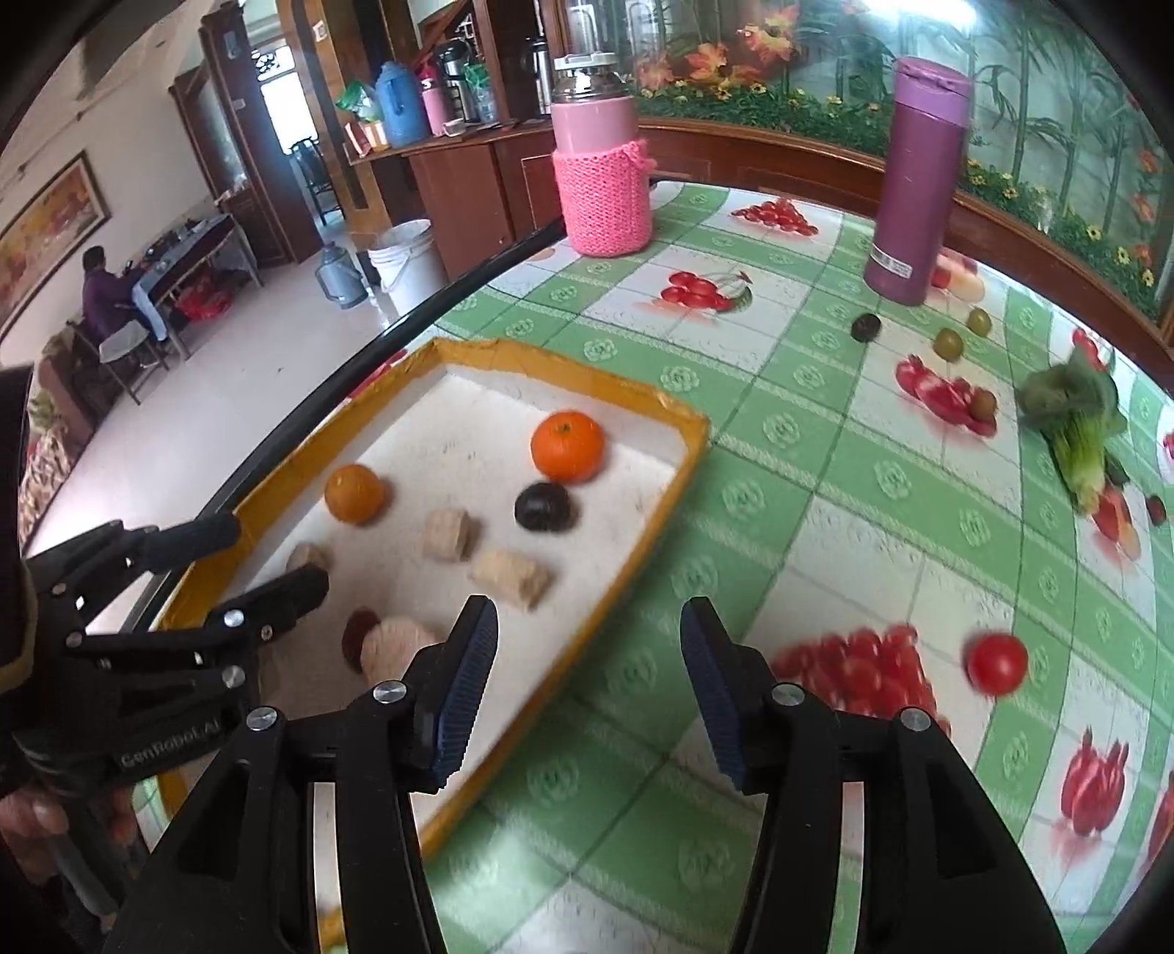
Where would the pink knit-covered jar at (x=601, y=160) be in the camera's coordinate system (x right, y down, z forward)? Give x, y, z in millimetres.
14, -252, 278
